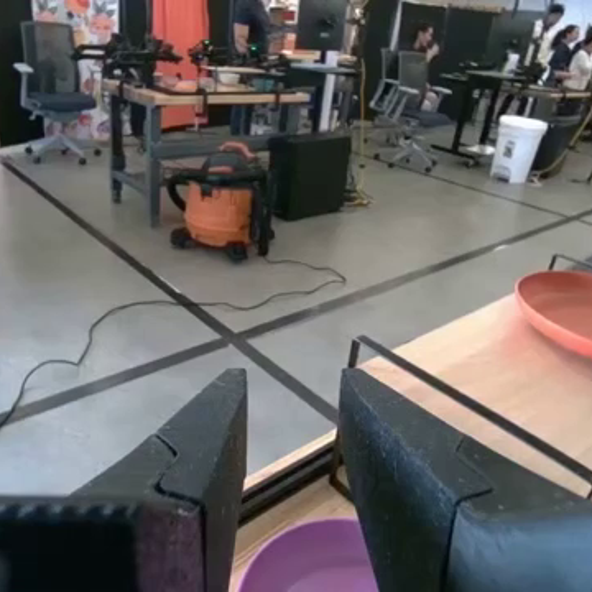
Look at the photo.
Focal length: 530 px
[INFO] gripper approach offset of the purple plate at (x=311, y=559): 26 centimeters
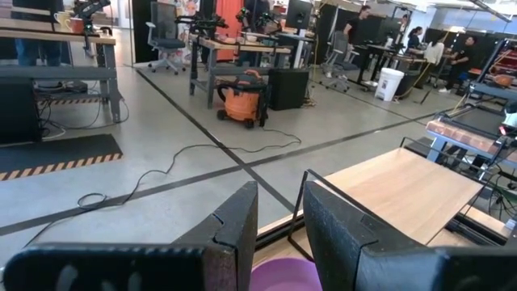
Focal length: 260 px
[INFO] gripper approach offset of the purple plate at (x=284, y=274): 26 centimeters
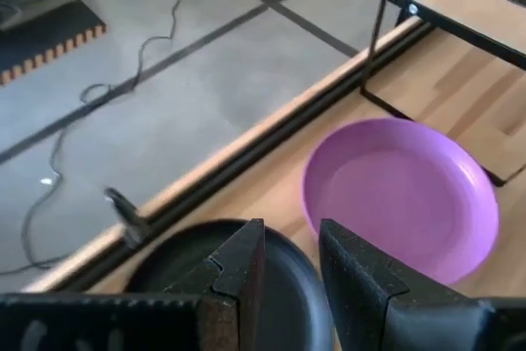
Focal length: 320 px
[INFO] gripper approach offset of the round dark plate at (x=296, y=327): 13 centimeters
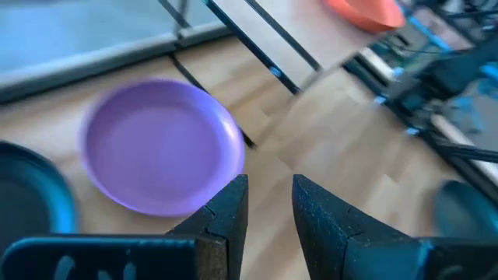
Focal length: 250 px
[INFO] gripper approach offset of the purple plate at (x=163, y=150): 21 centimeters
